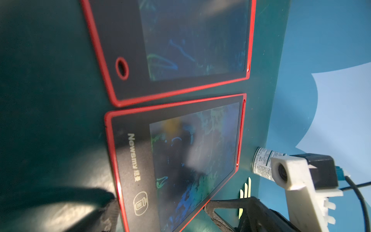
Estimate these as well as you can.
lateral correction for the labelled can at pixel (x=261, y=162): right
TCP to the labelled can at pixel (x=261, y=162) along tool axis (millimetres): 184
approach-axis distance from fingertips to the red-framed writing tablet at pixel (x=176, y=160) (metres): 0.039
